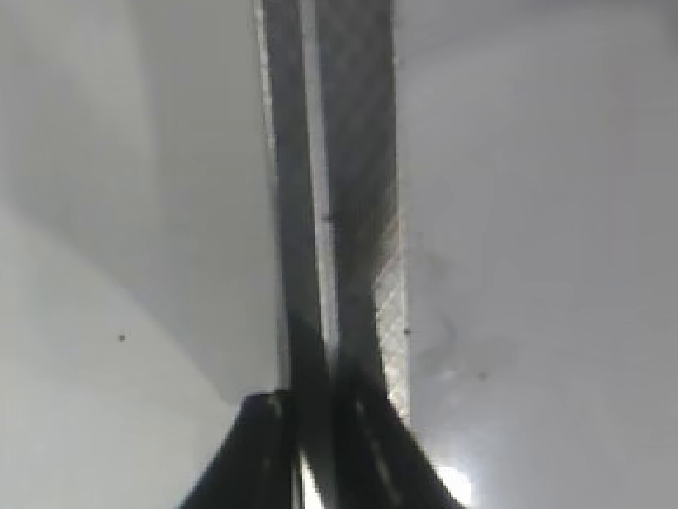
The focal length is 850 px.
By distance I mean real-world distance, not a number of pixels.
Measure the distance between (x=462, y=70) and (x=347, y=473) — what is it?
1.99 inches

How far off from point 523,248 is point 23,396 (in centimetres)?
7.3

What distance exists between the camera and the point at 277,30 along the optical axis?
0.103 m

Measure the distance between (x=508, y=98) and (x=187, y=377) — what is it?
0.059 metres

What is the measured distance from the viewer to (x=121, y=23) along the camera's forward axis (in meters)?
0.102

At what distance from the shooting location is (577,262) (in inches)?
4.68

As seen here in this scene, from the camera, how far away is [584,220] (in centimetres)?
11.6

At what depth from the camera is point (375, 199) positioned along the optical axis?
11.2cm

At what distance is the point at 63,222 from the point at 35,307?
14 millimetres

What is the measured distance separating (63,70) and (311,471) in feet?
0.221

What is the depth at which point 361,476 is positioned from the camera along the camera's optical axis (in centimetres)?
9.4

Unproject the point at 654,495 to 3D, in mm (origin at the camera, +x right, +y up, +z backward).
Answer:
(48, -37, -136)

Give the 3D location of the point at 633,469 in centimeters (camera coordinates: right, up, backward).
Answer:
(4.4, -3.3, -13.4)

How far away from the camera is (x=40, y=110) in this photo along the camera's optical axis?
10.6 centimetres

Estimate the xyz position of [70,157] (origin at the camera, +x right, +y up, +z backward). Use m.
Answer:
(-0.034, 0.012, -0.108)

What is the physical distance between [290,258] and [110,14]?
0.127ft

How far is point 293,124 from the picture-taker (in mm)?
107

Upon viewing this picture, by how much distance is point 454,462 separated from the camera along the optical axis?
132 mm
